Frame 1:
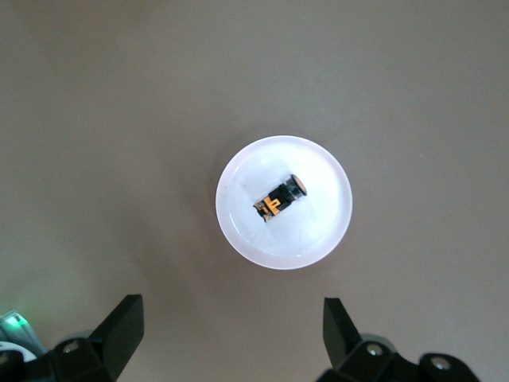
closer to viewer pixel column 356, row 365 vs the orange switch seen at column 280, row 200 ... pixel column 356, row 365
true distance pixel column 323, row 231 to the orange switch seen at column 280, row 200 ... 8.5 cm
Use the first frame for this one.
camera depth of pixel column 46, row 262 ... 49.1 cm
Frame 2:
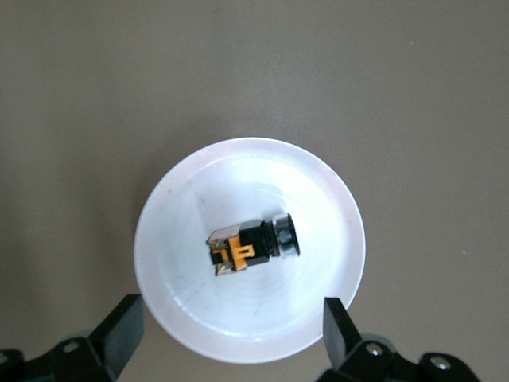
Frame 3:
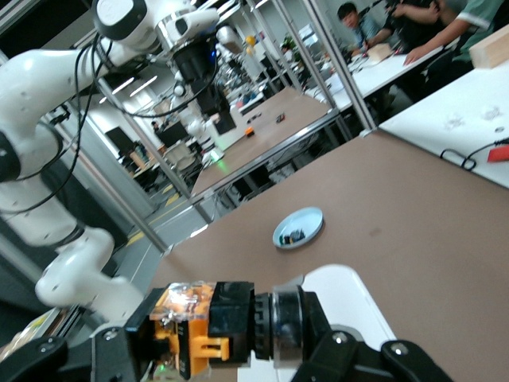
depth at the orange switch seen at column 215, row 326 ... 11.8 cm
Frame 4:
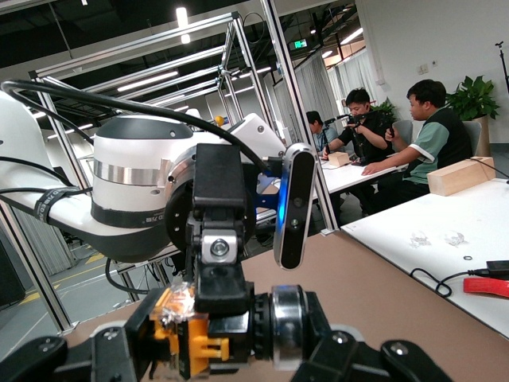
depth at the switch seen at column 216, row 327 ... 11.7 cm
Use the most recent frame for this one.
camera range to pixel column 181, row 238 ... 23.6 cm
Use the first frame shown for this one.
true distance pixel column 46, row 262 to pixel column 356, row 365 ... 54.4 cm
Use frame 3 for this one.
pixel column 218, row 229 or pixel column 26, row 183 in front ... pixel column 26, row 183
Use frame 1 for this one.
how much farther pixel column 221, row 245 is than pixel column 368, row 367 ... 36.1 cm
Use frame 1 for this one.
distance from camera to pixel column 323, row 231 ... 43.2 cm
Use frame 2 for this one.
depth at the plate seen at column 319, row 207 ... 26.1 cm
